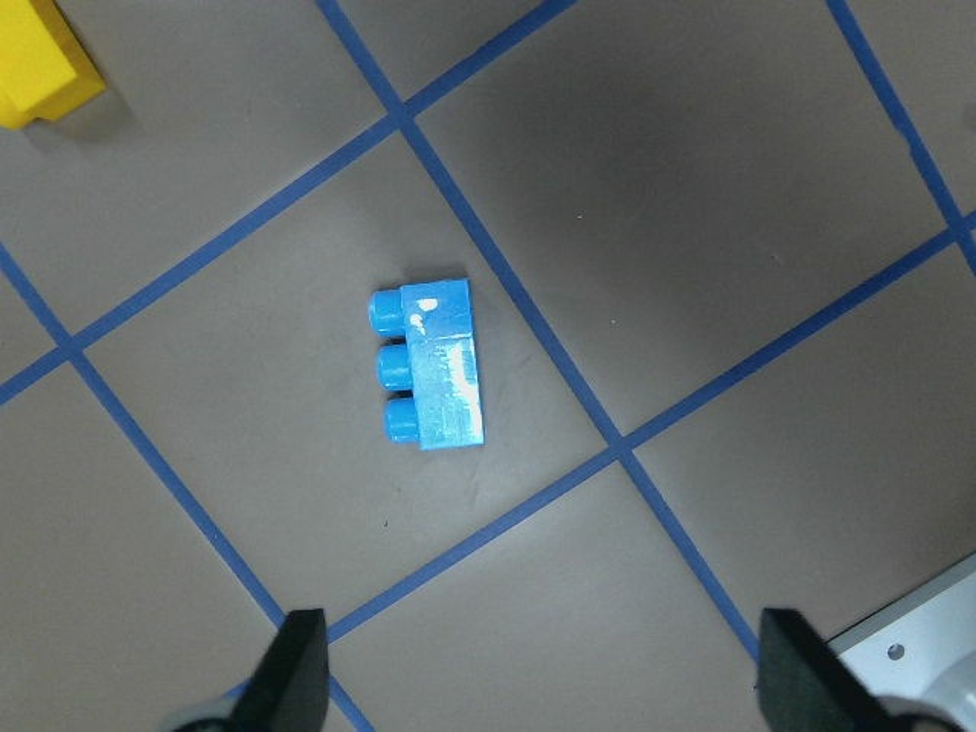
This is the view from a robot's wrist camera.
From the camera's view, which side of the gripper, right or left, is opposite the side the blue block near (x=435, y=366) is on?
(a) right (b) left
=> a
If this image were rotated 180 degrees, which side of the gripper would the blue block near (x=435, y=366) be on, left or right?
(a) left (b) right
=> b
